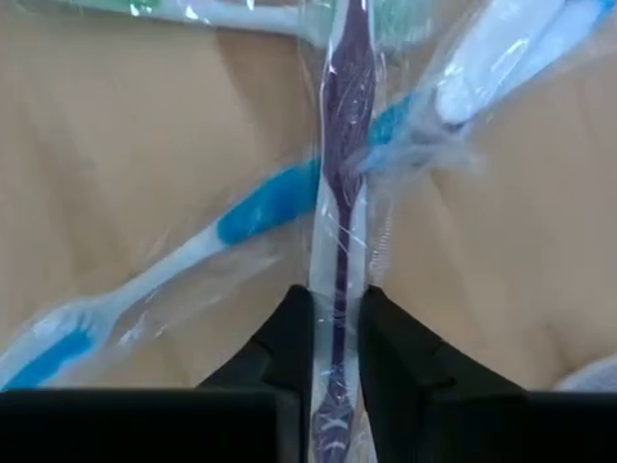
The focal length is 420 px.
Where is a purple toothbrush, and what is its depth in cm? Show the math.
Position in the image: (348, 79)
Edge pixels: (314, 230), (365, 232)
Size in pixels = √((365 − 314)² + (232 − 230)²) = 51 px
Actual size ≈ 1.3 cm
Depth = focal length × actual size / size in pixels = 420 × 1.3 / 51 = 10.7 cm
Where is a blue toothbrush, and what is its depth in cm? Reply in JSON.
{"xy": [68, 335], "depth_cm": 11.1}
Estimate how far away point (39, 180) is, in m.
0.108
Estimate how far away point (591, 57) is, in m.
0.111
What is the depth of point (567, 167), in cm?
11.3
